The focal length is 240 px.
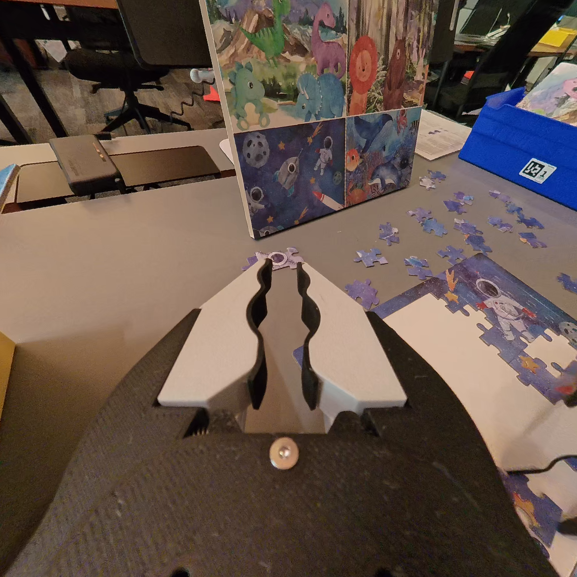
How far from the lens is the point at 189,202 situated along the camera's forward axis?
1.085ft

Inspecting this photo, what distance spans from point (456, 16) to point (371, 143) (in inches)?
9.67

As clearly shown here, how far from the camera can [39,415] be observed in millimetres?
168

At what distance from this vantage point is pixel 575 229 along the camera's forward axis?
0.390m

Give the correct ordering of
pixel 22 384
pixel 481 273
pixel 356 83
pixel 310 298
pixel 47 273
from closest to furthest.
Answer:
pixel 310 298 → pixel 22 384 → pixel 47 273 → pixel 356 83 → pixel 481 273

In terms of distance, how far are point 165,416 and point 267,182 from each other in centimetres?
26.0

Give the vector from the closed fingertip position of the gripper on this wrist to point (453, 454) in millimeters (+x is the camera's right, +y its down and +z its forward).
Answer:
(37, 51, -99)

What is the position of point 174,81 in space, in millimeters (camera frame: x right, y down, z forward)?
(-1305, -2358, 2762)

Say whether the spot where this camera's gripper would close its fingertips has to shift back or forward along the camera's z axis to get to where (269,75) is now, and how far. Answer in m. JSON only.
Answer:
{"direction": "forward", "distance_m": 0.078}

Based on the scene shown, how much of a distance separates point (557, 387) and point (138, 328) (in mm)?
381

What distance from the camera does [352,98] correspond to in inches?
11.35

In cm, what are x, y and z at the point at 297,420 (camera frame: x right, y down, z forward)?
(0.6, 10.0, 18.3)

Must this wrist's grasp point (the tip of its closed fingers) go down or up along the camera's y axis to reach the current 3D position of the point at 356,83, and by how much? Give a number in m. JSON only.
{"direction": "up", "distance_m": 0.226}

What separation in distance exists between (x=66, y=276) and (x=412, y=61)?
47.7 cm

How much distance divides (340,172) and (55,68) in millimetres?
4072

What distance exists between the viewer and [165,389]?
0.066 meters

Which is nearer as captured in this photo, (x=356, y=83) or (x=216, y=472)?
(x=216, y=472)

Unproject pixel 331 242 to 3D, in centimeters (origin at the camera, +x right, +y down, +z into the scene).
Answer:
(5.6, -5.9, 31.1)

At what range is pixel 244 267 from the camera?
0.885 ft

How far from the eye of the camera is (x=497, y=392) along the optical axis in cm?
21.1

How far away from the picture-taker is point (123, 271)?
9.82 inches

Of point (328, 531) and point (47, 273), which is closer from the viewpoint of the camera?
point (328, 531)

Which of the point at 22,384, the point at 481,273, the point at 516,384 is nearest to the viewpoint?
the point at 22,384

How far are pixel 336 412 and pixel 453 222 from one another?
0.404 m

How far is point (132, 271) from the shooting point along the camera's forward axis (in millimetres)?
251

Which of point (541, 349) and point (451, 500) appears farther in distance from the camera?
point (541, 349)

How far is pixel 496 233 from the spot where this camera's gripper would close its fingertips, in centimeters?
37.8
